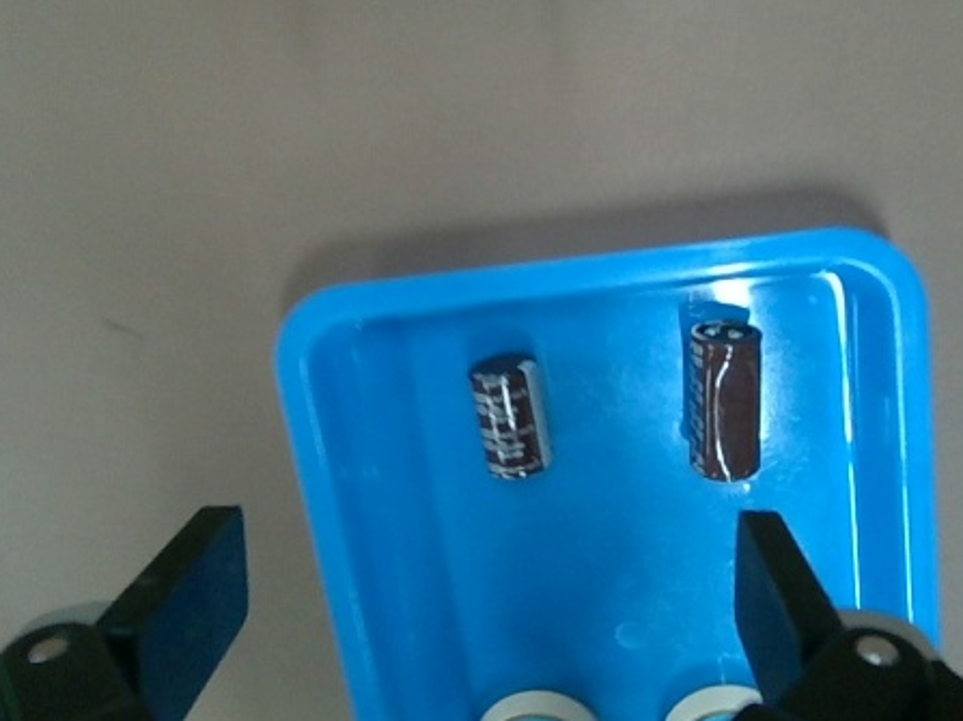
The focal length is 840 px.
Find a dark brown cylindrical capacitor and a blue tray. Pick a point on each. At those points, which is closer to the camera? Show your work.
Dark brown cylindrical capacitor: at (724, 347), depth ~ 33.5 cm
Blue tray: at (576, 580), depth ~ 39.2 cm
Comparison: 33.5 < 39.2
Answer: dark brown cylindrical capacitor
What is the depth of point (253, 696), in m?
0.423
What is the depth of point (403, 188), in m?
0.357
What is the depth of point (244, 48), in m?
0.347
